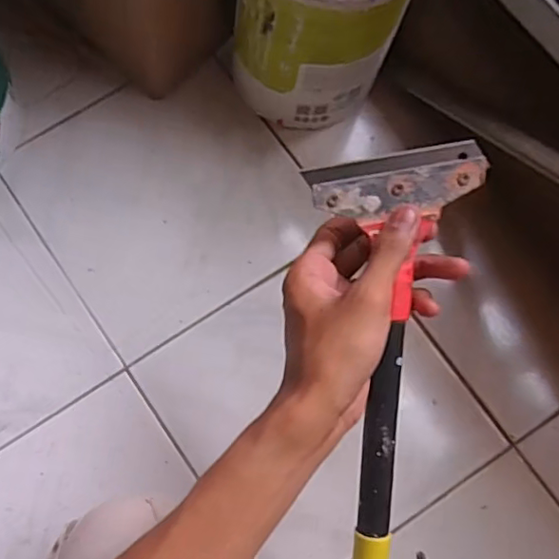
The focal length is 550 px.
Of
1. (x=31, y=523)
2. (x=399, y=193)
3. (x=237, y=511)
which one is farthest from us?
(x=31, y=523)

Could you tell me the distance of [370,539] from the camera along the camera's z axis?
0.360 meters

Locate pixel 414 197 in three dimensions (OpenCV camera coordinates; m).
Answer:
(0.078, -0.045, 0.358)

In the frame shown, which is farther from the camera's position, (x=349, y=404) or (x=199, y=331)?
(x=199, y=331)

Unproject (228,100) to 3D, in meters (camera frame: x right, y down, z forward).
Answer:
(-0.067, -0.209, 0.713)

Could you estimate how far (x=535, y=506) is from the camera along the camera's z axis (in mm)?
577

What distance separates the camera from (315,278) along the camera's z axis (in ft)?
1.140

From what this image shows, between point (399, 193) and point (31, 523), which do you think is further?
point (31, 523)

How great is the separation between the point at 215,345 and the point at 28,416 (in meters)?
0.215

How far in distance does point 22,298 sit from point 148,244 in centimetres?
15.4

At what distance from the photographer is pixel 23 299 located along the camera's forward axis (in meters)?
0.585

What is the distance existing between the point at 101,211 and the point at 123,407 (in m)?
0.227

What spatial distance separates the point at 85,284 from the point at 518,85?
0.492 m

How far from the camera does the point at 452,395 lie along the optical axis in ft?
2.012

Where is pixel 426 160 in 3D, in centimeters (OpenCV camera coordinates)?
(8.3, -6.6, 36.1)

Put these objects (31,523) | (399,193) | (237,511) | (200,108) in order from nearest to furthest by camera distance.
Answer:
(237,511)
(399,193)
(31,523)
(200,108)

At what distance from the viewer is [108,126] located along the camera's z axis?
26.36 inches

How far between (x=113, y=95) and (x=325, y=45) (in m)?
0.258

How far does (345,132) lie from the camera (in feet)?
2.358

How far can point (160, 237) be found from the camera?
639 mm

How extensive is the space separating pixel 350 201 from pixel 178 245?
32.3cm

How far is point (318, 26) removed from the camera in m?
0.582

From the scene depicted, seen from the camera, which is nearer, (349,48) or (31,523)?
(31,523)
